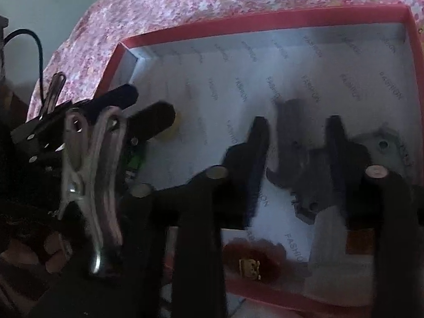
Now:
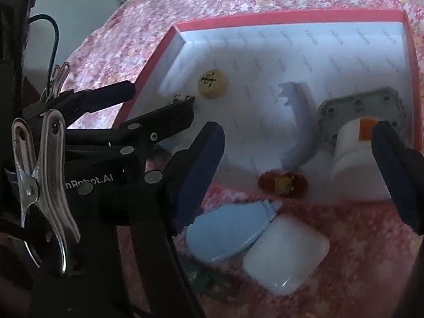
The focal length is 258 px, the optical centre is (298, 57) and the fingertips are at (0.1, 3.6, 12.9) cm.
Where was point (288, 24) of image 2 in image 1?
[253, 31]
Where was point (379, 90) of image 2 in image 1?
[372, 131]
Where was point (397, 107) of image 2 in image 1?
[399, 156]
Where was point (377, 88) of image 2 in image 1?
[370, 130]
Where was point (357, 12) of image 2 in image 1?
[344, 9]
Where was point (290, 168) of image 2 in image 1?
[260, 238]
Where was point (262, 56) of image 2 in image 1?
[219, 78]
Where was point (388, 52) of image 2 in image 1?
[386, 66]
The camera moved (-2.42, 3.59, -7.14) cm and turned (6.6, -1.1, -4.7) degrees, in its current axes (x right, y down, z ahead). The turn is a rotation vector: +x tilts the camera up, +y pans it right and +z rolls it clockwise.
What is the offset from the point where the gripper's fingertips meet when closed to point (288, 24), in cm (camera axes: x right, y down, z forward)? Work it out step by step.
Same point in image 1: (253, 31)
Lens distortion: small
Without the rotation = (253, 31) rotated by (-6.6, 1.1, 4.7) degrees = (259, 57)
Shift in y = 57 - 24 = 33 px
Pixels from centre = 57 - 57 = 0 px
Depth = (focal length * move down - pixels from centre * move ahead) / shift = (258 * 3.59 - 0 * (-7.14)) / 33 = (926.22 - 0) / 33 = 926.22 / 33 = 28.1 cm
Right of the camera = (x - centre x) * depth / focal length = (288 - 298) * 28.1 / 258 = -1.1 cm
Down from the camera = (y - centre y) * depth / focal length = (24 - 57) * 28.1 / 258 = -3.6 cm
From the fingertips = (right, down, depth) - fingertips = (-1.1, -3.6, 28.1) - (0.1, 3.6, 12.9) = (-1.2, -7.2, 15.2) cm
Between the fingers? no
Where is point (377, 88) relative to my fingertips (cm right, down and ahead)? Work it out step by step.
Same point in image 1: (370, 130)
Lens distortion: small
Without the rotation = (370, 130) rotated by (-6.6, 1.1, 4.7) degrees = (371, 170)
Shift in y = 170 - 88 = 82 px
Pixels from centre = 170 - 57 = 113 px
Depth = (focal length * move down - pixels from centre * move ahead) / shift = (258 * 3.59 - 113 * (-7.14)) / 82 = (926.22 - (-806.82)) / 82 = 1733.04 / 82 = 21.1 cm
Right of the camera ≈ 6.7 cm
Down from the camera ≈ 2.7 cm
From the fingertips = (right, down, depth) - fingertips = (6.7, 2.7, 21.1) - (0.1, 3.6, 12.9) = (6.6, -0.9, 8.2) cm
Between the fingers? no
